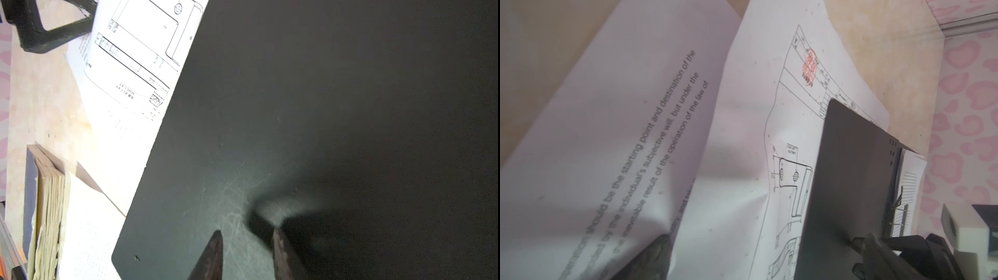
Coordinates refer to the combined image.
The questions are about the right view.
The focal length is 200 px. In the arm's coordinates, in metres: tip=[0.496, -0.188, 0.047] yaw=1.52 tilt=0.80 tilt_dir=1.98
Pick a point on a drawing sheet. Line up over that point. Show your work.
Drawing sheet: at (765, 110)
Where the gripper would land: (724, 217)
Error right in the picture ~ 0.032 m
Error up in the picture ~ 0.059 m
Picture right, in the arm's axes = (cos(yaw), sin(yaw)) = (cos(1.52), sin(1.52)) = (0.051, 0.999)
Picture up, in the arm's axes = (-sin(yaw), cos(yaw)) = (-0.999, 0.051)
Move = error right * picture right + error up * picture up = 0.032 * (0.051, 0.999) + 0.059 * (-0.999, 0.051) = (-0.057, 0.035) m
Target = tip + move = (0.496, -0.188) + (-0.057, 0.035) = (0.439, -0.153) m
Distance to move = sqrt((-0.057)**2 + 0.035**2) = 0.067 m
Lined up already (within 0.02 m)? 0.067 >= 0.02, so no
